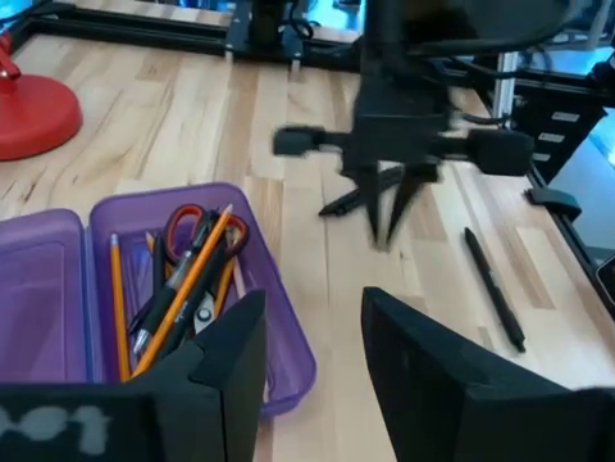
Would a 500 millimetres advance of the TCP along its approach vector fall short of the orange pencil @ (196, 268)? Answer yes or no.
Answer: no
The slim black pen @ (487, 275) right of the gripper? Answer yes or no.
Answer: yes
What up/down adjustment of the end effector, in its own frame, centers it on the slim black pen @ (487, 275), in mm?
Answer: 120 down
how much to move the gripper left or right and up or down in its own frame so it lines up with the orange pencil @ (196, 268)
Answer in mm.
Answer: 78 left, 82 down
